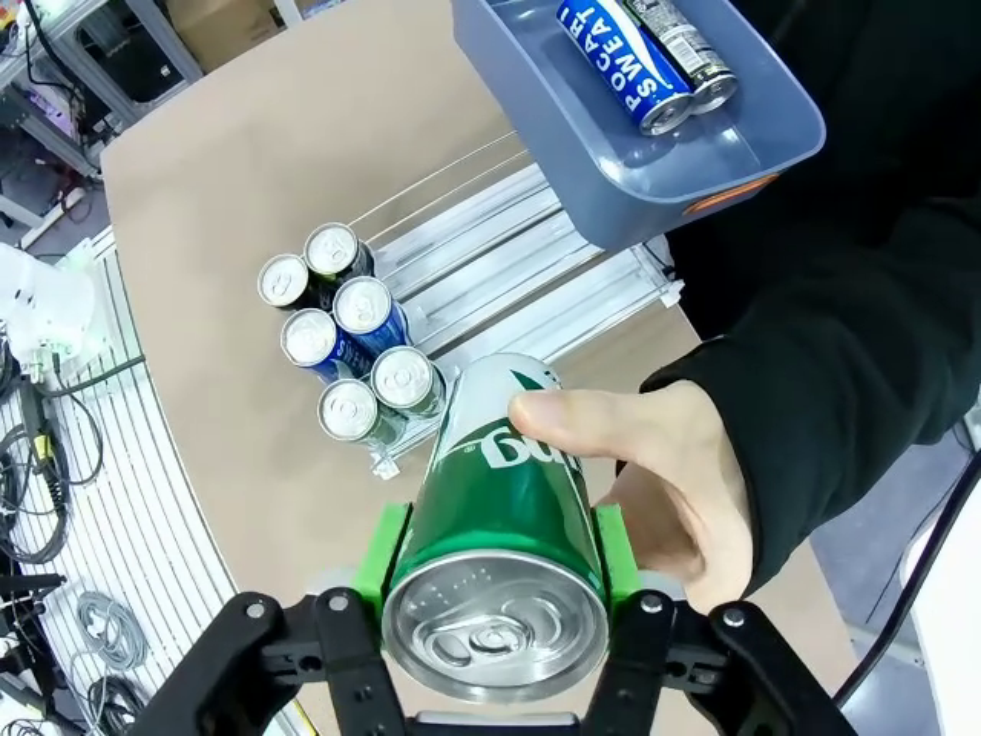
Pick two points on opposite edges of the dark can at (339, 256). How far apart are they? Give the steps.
Actual span ≈ 5.0 cm
Opposite edges: (320, 276), (358, 238)
Span in pixels = sqrt((358 - 320)^2 + (276 - 238)^2) = 54 px
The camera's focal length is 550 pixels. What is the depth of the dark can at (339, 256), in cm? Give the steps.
Distance = focal length * actual span / span in pixels = 550 * 5.0 / 54 = 50.9 cm
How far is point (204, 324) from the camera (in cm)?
61.8
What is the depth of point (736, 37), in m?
0.334
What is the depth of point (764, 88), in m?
0.339
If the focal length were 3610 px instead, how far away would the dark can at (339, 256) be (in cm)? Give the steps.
Distance = focal length * actual span / span in pixels = 3610 * 5.0 / 54 = 334.3 cm
